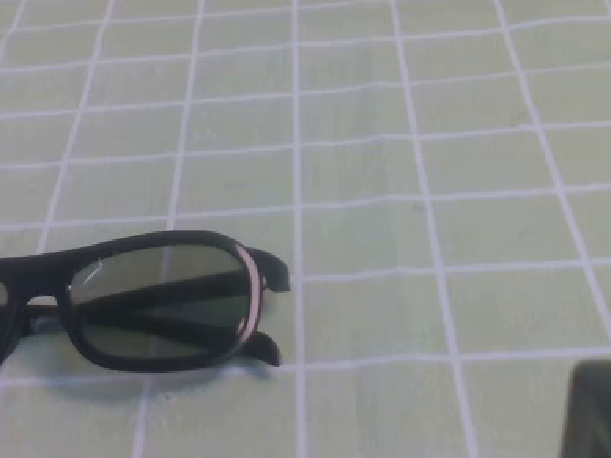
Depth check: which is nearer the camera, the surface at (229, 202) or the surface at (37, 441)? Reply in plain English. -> The surface at (37, 441) is in front.
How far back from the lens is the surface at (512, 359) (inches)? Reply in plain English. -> I'd estimate 11.8 inches.
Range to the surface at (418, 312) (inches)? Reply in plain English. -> Roughly 12.5 inches from the viewpoint.
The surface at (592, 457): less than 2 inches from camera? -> no
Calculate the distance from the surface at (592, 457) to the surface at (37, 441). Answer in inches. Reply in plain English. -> Around 8.7 inches.
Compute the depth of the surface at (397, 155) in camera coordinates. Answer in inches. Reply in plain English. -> Approximately 15.4 inches.
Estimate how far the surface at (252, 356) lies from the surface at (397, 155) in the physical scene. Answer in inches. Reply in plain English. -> About 4.9 inches, straight-line.
